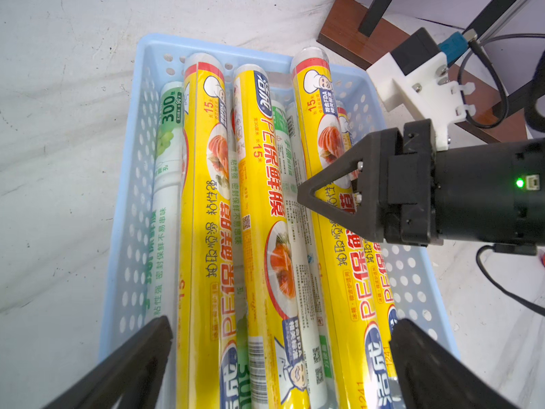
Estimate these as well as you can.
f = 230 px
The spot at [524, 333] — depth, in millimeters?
302 millimeters from the camera.
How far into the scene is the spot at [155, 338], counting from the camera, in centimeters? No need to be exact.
Looks like 9 centimeters.
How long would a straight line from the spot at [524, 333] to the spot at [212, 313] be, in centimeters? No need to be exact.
43 centimeters
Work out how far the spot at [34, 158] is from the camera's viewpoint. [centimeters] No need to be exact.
The depth is 24 centimeters.
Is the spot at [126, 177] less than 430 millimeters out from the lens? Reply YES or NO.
YES
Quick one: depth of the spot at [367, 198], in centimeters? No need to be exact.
The camera is 15 centimeters from the spot at [367, 198].
